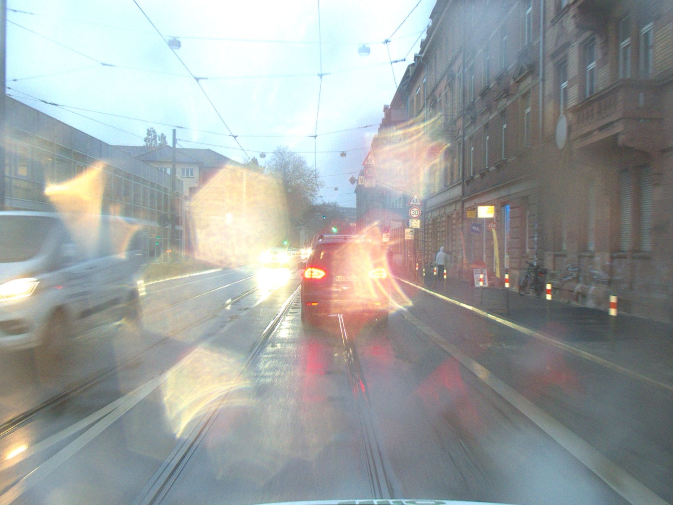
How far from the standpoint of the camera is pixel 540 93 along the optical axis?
74.2 ft

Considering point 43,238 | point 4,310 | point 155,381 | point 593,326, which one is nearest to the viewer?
point 155,381

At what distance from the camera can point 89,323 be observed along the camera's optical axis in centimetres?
1007

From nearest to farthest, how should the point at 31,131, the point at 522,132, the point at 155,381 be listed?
1. the point at 155,381
2. the point at 522,132
3. the point at 31,131

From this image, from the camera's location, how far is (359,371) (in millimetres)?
12997

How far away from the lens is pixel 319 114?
3482 centimetres

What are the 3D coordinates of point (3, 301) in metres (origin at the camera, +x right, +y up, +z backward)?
(-4.26, -0.59, -8.82)

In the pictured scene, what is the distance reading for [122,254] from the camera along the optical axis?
11.4 m

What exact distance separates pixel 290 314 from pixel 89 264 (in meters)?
4.37

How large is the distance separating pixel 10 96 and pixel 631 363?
25.9 metres

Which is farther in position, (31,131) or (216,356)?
(31,131)

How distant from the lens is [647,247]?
611 inches

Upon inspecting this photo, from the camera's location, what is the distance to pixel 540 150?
22.5 metres

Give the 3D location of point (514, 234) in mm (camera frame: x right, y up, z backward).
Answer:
(6744, 664, -25538)

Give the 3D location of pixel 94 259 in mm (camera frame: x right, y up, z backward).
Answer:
(-3476, -86, -9868)

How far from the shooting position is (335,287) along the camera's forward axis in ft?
43.1

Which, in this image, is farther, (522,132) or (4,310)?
(522,132)

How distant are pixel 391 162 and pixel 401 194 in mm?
1635

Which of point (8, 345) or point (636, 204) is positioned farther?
point (636, 204)

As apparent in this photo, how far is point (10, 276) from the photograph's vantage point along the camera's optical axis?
8.92m

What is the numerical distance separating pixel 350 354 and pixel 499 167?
55.6ft

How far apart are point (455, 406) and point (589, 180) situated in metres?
13.9

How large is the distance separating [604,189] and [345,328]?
815 centimetres
